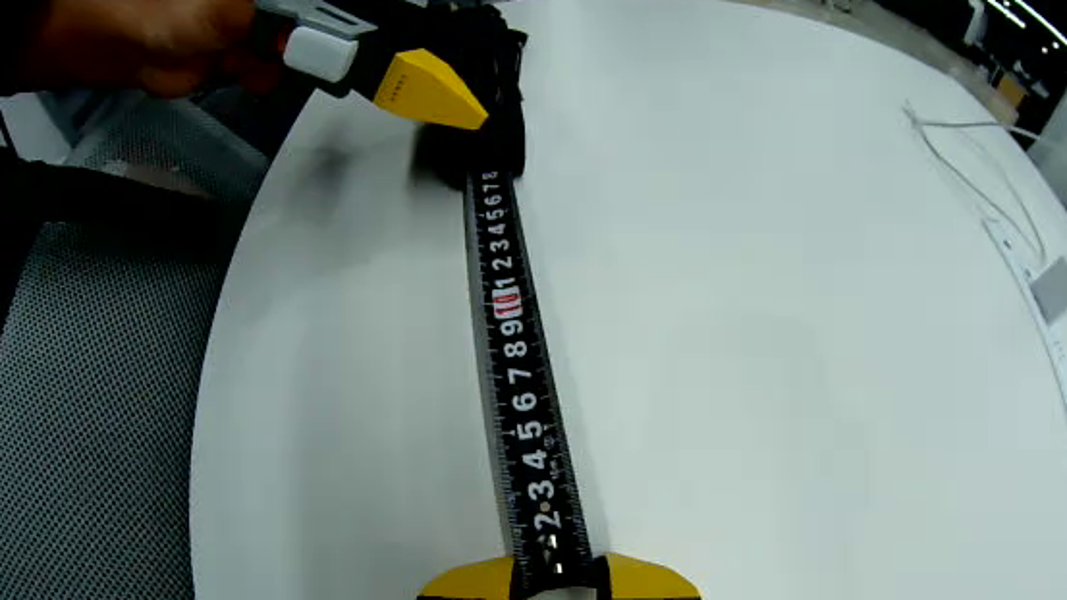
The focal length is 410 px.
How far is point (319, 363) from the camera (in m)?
0.163
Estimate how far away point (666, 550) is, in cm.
12.6
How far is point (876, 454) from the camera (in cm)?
13.2
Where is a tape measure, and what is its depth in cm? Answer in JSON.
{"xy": [537, 485], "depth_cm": 11.4}
